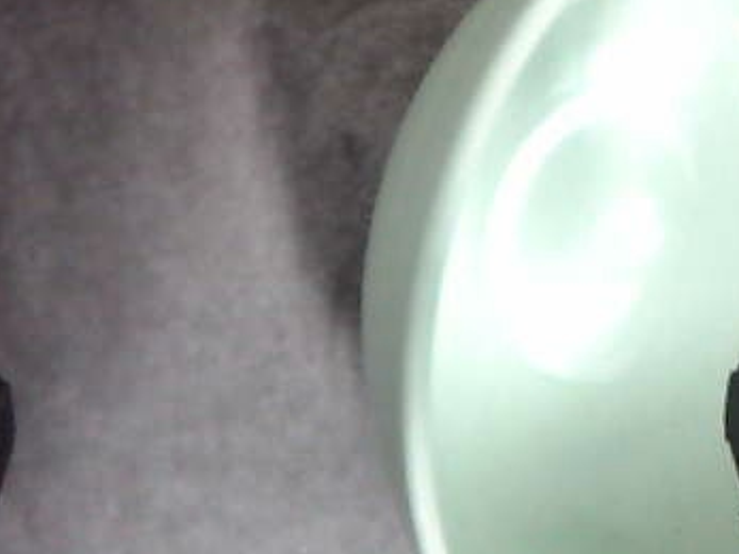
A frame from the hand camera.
the bowl at (699, 250) left or right of hand = right
TCP to the bowl at (699, 250) along tool axis = 2.1 in
